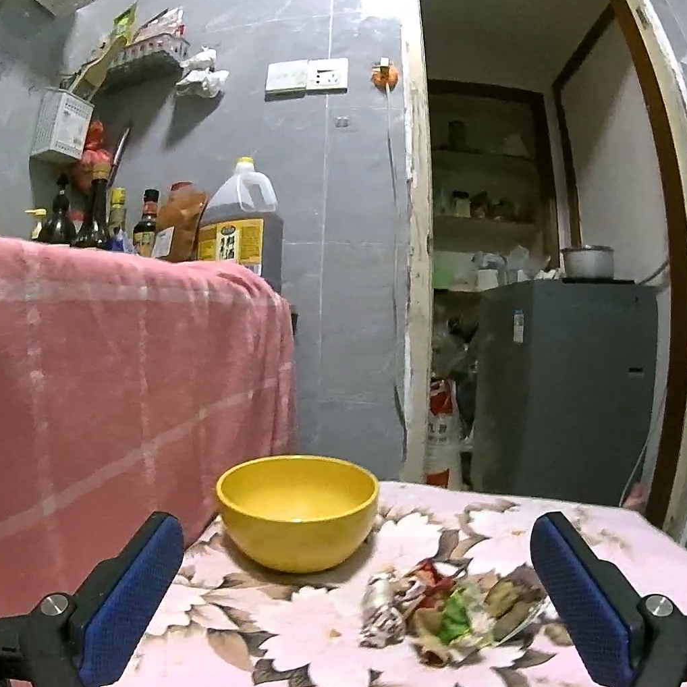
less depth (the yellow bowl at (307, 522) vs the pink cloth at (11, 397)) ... The pink cloth.
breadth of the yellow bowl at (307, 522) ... 11.9 cm.
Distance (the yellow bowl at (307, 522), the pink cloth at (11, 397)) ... 20.4 cm.
